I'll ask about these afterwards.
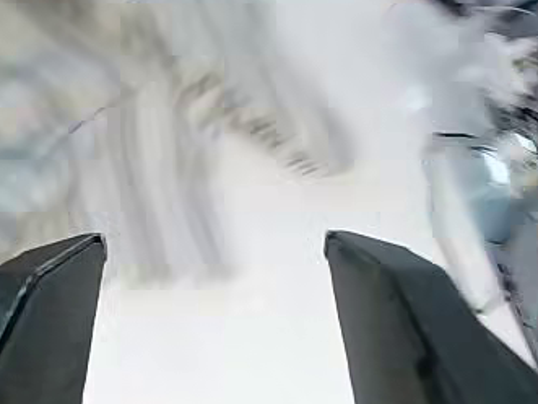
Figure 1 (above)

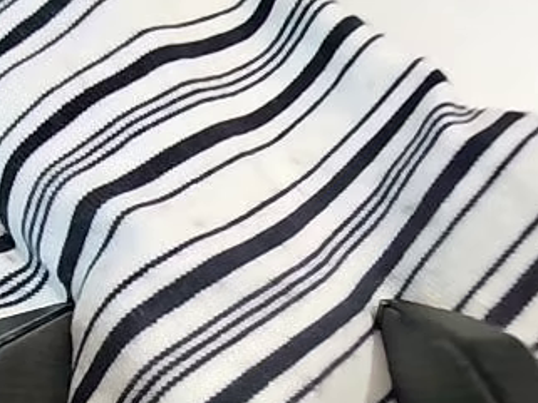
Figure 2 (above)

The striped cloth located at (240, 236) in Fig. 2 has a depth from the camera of 10 cm.
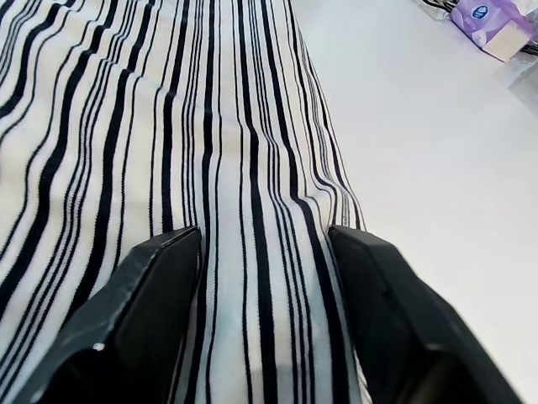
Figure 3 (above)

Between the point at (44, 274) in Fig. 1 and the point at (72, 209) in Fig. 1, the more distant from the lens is the point at (72, 209) in Fig. 1.
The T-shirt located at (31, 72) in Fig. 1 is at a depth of 20 cm.
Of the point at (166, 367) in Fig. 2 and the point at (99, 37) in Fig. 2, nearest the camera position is the point at (166, 367) in Fig. 2.
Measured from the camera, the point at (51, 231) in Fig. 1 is 18 cm away.
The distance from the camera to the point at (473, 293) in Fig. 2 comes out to 10 cm.
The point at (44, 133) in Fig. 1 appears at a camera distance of 19 cm.
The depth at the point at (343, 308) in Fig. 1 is 10 cm.
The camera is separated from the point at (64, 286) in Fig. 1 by 8 cm.
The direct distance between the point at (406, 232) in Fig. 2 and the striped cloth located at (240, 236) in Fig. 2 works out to 3 cm.
